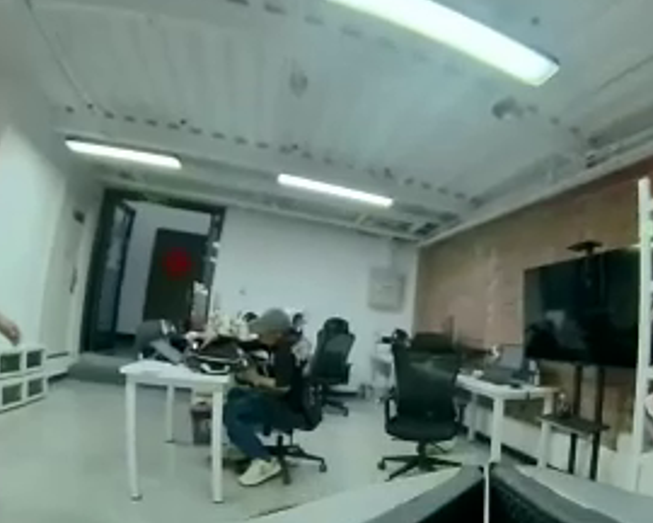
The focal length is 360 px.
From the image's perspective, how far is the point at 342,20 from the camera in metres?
2.12

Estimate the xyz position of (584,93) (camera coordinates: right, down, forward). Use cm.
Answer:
(169.8, -126.3, 203.5)

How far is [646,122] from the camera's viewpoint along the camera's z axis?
2.02 meters

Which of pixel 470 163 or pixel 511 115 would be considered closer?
pixel 511 115

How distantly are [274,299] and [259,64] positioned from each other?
3266 mm

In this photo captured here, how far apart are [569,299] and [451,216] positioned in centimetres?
289.5

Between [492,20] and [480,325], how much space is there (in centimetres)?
301.0

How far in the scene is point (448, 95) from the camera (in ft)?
8.40

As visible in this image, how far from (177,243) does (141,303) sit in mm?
1038

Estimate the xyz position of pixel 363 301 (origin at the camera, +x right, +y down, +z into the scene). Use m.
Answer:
(0.531, 0.585, 5.465)

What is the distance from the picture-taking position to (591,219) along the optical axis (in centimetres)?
241.7

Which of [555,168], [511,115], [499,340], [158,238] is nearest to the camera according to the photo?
[511,115]

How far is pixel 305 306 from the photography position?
5383 millimetres

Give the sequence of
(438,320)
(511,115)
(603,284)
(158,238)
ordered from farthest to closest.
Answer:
(158,238) > (438,320) > (511,115) > (603,284)

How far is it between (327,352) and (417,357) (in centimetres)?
186.3

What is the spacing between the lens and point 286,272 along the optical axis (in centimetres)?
541.6

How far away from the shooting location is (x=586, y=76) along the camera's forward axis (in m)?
1.88

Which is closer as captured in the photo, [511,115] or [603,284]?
[603,284]

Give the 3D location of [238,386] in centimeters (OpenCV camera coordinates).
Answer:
(-69.8, 91.8, 284.4)

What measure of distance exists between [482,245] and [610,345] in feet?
8.03

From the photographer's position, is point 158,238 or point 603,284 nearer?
point 603,284

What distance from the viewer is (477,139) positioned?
3.04 m

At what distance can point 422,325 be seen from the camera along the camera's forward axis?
5100 mm
